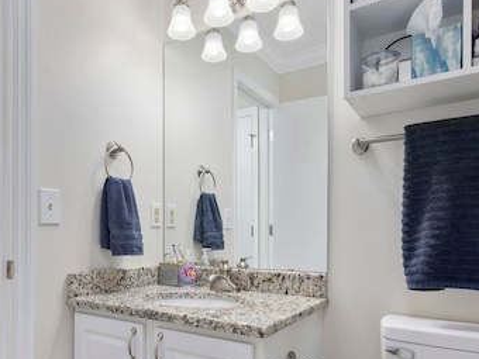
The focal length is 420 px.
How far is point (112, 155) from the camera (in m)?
1.781
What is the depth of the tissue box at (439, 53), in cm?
120.3
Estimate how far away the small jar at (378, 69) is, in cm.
132.1
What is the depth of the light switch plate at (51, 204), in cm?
154.0
